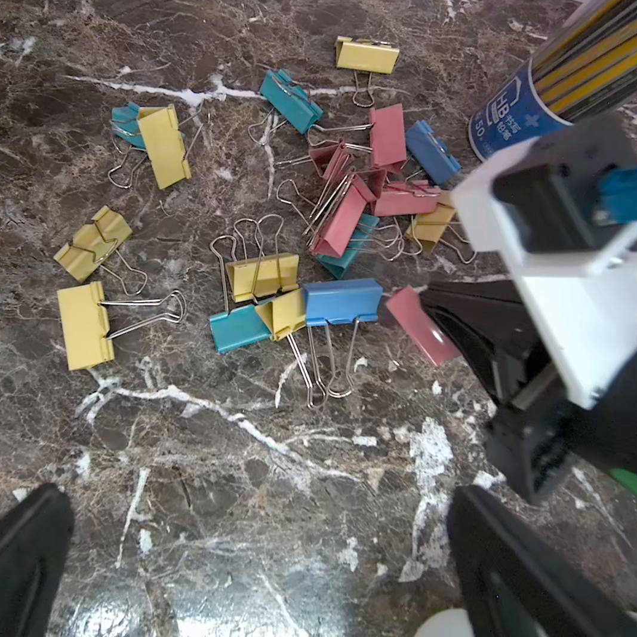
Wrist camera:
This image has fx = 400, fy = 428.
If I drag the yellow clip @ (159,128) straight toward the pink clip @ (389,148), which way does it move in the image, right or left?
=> right
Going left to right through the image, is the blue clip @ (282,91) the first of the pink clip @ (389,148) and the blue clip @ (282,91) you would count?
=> yes
